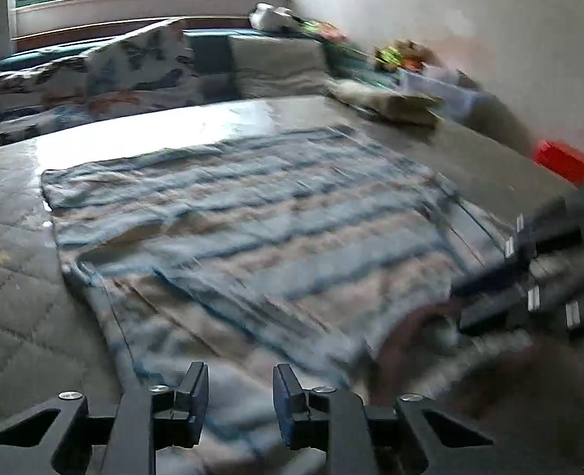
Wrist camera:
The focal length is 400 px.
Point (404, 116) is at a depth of 700 mm.
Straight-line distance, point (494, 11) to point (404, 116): 1633 mm.
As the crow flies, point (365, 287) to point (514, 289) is 109 mm.
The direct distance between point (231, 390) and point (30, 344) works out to 130 mm.
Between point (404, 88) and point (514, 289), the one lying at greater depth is point (404, 88).
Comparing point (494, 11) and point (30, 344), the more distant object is point (494, 11).
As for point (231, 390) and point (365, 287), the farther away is point (365, 287).
